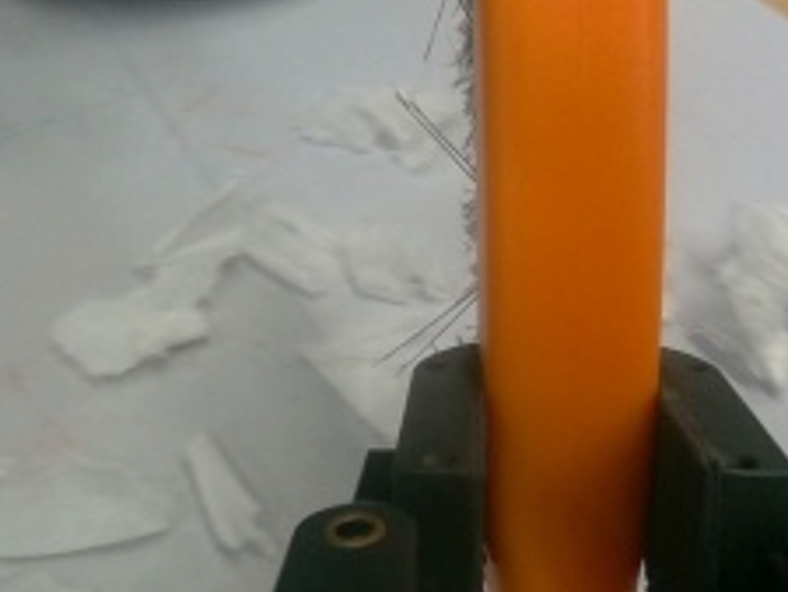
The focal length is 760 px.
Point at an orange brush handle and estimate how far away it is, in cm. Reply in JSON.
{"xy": [572, 40], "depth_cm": 8.3}
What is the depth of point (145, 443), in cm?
24.0
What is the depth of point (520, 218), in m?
0.087
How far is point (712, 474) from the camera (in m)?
0.076
